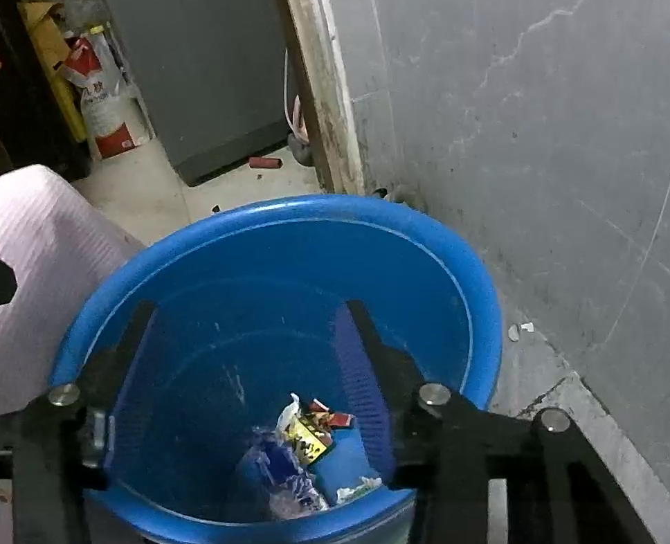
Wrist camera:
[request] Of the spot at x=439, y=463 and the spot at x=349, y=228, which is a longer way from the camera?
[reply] the spot at x=349, y=228
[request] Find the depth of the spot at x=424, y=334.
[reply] 12.0 inches
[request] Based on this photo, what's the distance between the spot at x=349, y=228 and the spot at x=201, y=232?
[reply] 4.7 inches
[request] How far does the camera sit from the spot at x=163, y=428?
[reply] 12.1 inches
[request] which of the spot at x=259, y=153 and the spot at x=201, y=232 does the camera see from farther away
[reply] the spot at x=259, y=153
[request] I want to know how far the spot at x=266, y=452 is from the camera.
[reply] 16.7 inches
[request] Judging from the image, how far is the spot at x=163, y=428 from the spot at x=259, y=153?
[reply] 40.3 inches
